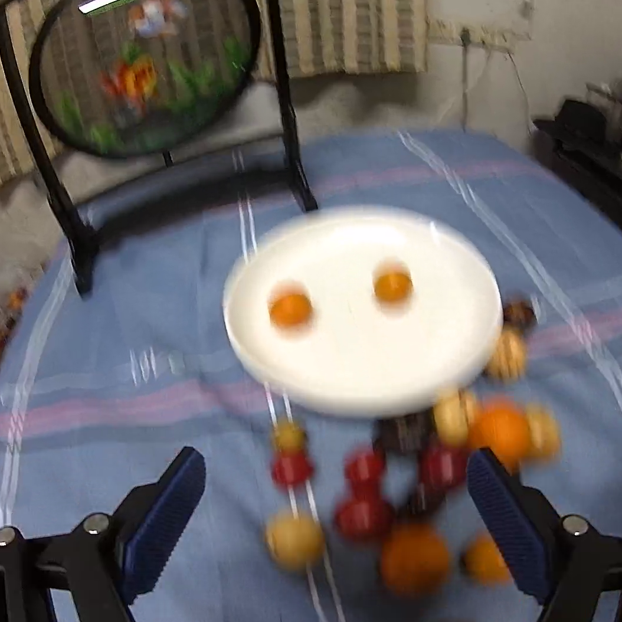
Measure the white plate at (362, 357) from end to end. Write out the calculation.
Physical size ≈ 25.0 cm
Endpoints: (223, 311), (501, 311)
Size in pixels = 501 - 223 = 278 px
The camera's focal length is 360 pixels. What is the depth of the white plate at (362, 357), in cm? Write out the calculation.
Distance = focal length × physical size / size in pixels = 360 × 25.0 / 278 = 32.4 cm
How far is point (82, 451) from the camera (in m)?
0.265
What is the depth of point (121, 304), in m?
0.384
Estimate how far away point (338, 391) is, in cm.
28.8
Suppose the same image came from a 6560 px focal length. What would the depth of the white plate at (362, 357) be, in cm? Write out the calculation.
Distance = focal length × physical size / size in pixels = 6560 × 25.0 / 278 = 589.9 cm
